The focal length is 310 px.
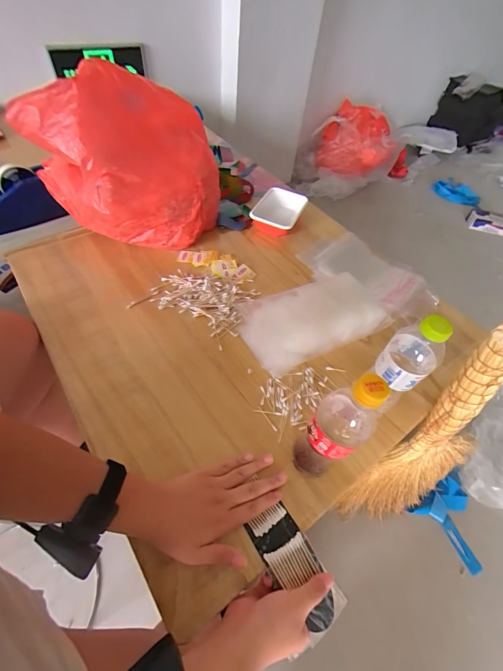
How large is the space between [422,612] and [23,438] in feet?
3.283

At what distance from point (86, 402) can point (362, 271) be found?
2.028 ft

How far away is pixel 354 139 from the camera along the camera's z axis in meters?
1.647

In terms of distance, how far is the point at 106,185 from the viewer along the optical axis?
556 millimetres

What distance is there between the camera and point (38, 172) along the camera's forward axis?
649mm

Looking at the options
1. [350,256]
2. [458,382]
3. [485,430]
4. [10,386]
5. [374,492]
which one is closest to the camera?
[458,382]

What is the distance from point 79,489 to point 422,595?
3.039ft

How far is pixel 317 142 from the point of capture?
1.828 metres

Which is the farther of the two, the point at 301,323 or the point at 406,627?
the point at 406,627

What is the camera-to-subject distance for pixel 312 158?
1.846 m

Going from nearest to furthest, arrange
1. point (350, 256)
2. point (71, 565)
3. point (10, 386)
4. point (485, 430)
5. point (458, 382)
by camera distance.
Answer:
point (71, 565), point (458, 382), point (10, 386), point (350, 256), point (485, 430)

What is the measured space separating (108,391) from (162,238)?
37.1 centimetres

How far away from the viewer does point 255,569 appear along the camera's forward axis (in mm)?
387

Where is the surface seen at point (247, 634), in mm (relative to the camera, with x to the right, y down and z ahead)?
(-4, 315, 323)

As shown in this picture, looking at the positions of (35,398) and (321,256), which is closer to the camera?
(35,398)

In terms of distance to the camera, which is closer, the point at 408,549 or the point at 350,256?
the point at 350,256

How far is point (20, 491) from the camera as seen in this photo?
310 millimetres

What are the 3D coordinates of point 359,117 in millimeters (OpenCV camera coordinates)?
(599, -1212, 1702)

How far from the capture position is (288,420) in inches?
19.89

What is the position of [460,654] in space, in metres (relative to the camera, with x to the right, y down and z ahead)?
(0.495, 0.757, 0.727)

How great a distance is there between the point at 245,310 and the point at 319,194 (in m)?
1.566

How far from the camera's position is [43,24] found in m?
0.936

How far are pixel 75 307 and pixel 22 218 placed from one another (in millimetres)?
289
